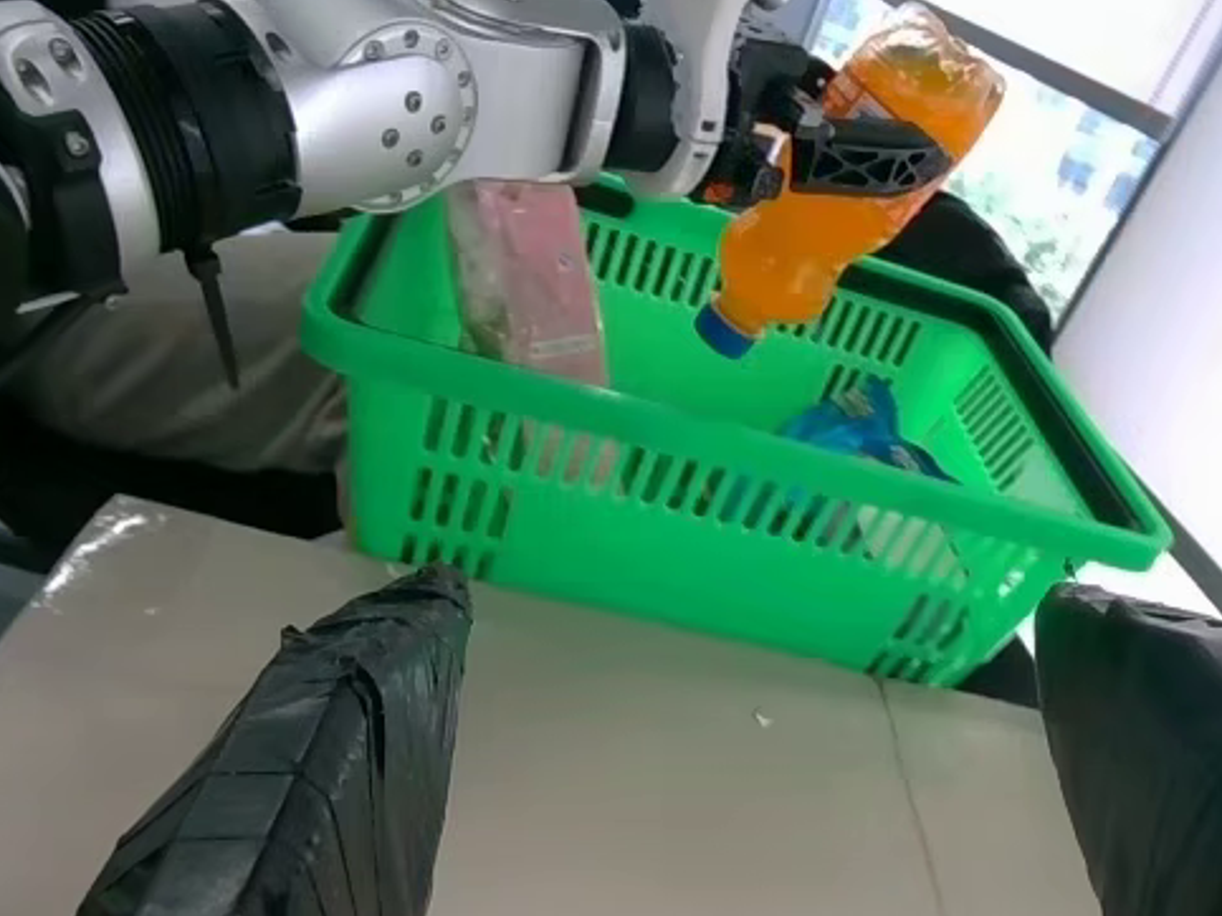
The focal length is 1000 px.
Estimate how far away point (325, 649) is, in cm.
7.7
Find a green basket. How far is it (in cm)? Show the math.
Location: (651, 497)
Opposite edges: (307, 326), (1164, 529)
Span in the image = √((1164 - 307)² + (529 - 326)²) = 881 px
Real span ≈ 40.6 cm
Distance = focal length × real span / span in the image = 1000 × 40.6 / 881 = 46.1 cm
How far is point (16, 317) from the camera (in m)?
0.23
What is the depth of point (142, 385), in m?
0.87
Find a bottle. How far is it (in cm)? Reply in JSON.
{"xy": [788, 246], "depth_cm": 41.0}
